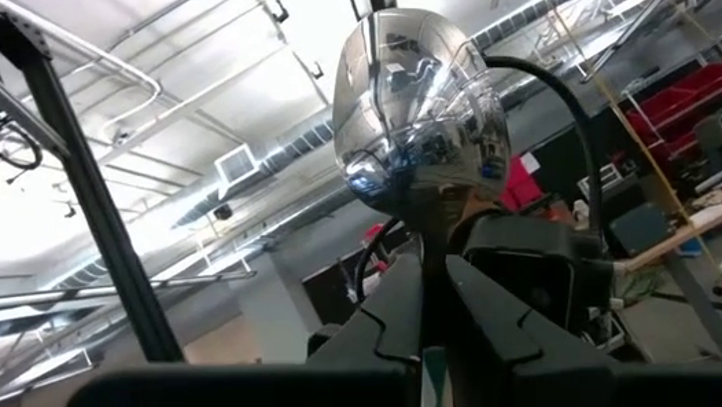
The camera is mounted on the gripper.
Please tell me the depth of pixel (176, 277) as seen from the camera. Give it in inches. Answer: About 187.5 inches
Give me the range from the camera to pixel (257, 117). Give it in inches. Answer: About 153.9 inches
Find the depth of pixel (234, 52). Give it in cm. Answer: About 309.3 centimeters
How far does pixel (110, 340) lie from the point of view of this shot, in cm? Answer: About 477.3 centimeters
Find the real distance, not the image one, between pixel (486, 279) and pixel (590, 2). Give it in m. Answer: About 5.138 meters
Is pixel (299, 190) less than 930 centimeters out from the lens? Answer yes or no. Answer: Yes
